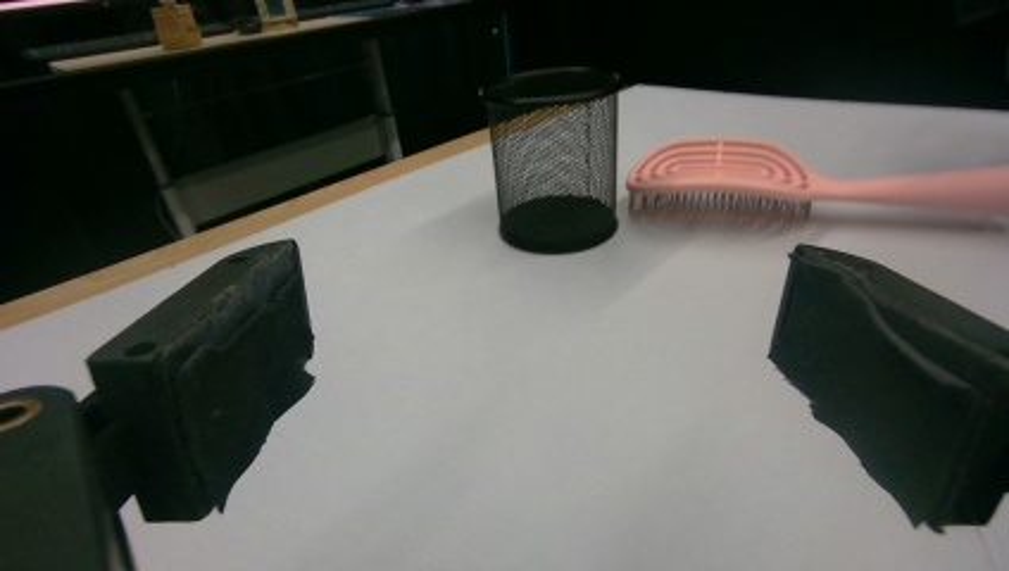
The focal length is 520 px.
(1) Please work out how wide the cup is.
Solution: 8 centimeters.
(2) In this picture, how far from the camera is the cup?
Solution: 30 centimeters.
(3) how big is the cup lengthwise
Solution: 13 centimeters.
